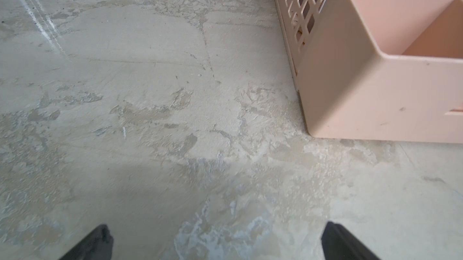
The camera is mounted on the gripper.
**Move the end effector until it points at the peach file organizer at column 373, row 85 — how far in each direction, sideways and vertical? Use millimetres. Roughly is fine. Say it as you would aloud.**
Right by ninety-four millimetres, up by forty-two millimetres

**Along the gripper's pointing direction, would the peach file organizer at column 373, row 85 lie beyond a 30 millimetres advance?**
Yep

